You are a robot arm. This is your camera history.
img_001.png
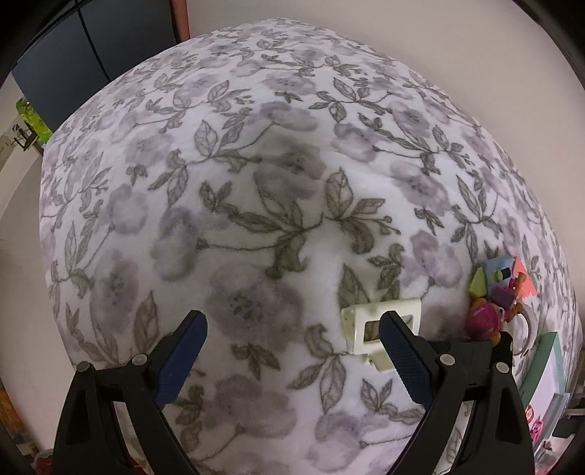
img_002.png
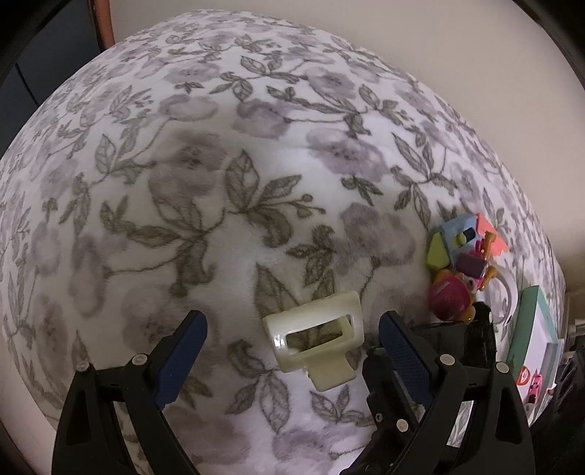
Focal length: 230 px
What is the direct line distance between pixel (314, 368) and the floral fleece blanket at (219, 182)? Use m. 0.135 m
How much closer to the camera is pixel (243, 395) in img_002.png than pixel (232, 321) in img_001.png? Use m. 0.034 m
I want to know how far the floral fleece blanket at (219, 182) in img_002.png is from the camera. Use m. 0.150 m
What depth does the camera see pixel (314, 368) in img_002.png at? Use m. 0.105 m
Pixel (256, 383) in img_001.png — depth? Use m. 0.138 m
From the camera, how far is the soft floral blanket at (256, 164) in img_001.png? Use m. 0.189 m
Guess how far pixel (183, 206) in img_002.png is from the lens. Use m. 0.141 m
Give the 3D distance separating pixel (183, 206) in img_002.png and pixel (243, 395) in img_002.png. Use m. 0.131 m
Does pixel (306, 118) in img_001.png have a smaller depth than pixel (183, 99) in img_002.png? No
